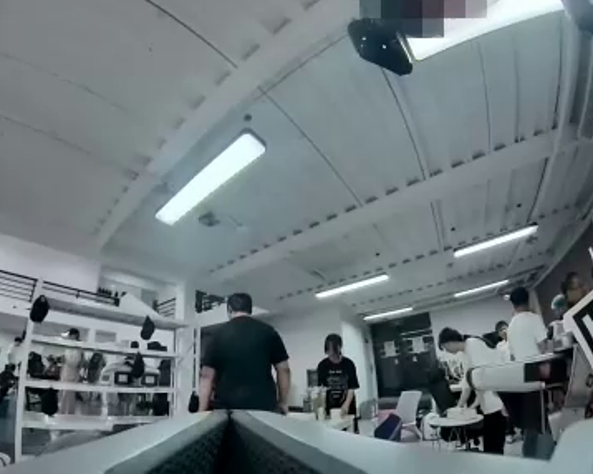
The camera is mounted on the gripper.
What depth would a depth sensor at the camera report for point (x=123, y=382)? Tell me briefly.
Looks like 1.91 m.
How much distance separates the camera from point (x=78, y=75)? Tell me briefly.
1.14 m from the camera.
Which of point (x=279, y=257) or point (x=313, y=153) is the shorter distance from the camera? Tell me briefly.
Point (x=313, y=153) is closest.
